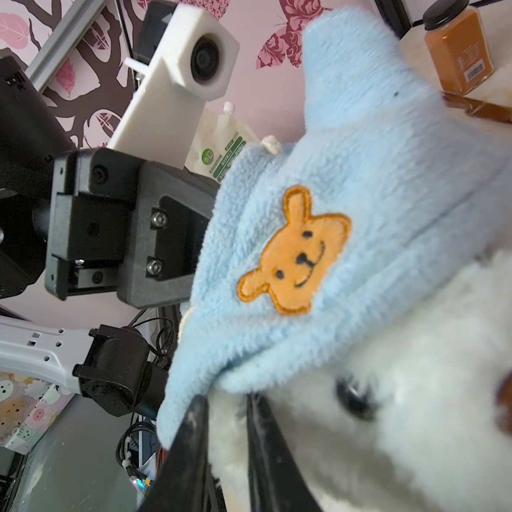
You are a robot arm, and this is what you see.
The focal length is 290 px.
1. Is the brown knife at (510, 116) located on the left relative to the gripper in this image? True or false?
False
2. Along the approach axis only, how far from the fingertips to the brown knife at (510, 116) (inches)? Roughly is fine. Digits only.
11
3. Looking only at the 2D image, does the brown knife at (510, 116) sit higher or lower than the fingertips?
Higher
